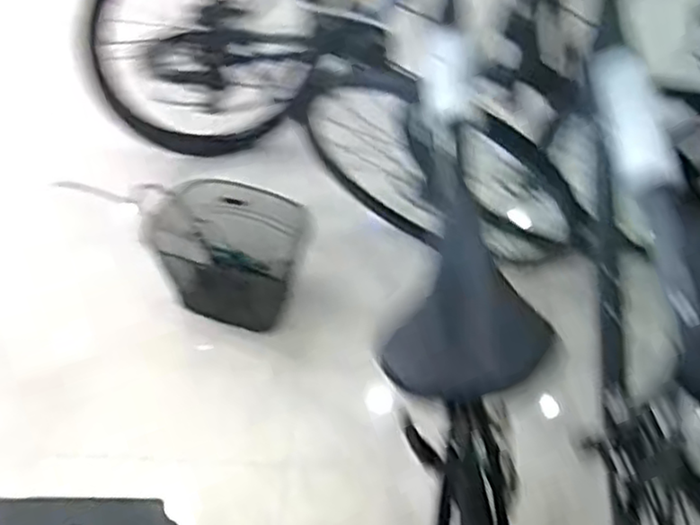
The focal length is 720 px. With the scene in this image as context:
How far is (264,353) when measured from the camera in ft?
5.523

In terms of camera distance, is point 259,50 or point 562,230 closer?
point 562,230

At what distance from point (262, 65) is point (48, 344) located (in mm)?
957

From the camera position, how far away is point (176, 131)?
7.210 ft

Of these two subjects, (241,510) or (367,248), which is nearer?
(241,510)

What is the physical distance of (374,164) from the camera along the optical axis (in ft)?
5.521

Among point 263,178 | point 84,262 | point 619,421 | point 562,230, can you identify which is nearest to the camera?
point 619,421

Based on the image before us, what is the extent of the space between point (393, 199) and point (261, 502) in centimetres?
76.1

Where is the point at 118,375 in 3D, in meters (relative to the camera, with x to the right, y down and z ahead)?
(-0.528, 0.257, 1.635)

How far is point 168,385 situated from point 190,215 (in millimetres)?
405

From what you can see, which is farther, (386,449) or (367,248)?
(367,248)

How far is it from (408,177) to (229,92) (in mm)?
705

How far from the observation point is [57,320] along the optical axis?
1.699 meters

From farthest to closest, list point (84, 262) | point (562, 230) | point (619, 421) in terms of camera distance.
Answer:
point (84, 262)
point (562, 230)
point (619, 421)

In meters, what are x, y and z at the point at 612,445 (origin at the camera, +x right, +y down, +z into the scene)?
(0.457, 0.319, 1.246)

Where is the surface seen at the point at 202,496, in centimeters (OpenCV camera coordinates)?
(-30.9, 49.1, 150.5)

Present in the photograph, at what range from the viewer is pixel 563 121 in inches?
57.35

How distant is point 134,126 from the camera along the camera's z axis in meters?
2.246

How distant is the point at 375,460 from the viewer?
152.2 cm

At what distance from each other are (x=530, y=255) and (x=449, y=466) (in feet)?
2.585

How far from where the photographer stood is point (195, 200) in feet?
5.682

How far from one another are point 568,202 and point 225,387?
2.909 feet

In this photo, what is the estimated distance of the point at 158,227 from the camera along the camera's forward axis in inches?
68.00
